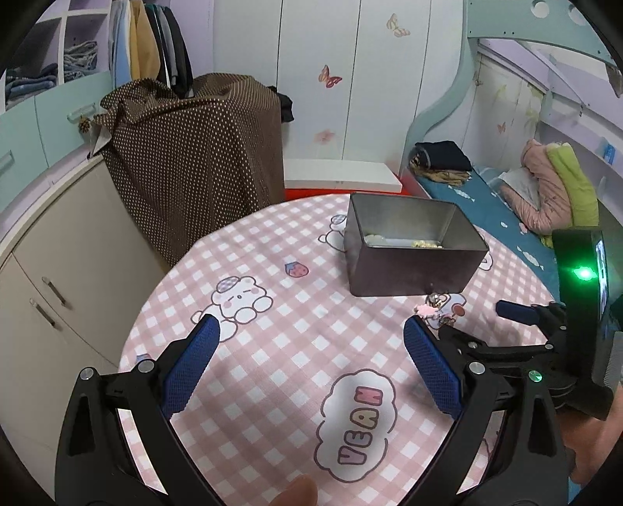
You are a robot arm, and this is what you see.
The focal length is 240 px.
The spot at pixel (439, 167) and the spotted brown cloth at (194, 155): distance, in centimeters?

112.4 centimeters.

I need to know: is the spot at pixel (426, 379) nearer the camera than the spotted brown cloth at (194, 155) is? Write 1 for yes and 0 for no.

1

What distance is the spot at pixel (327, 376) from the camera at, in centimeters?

17.5 centimeters.

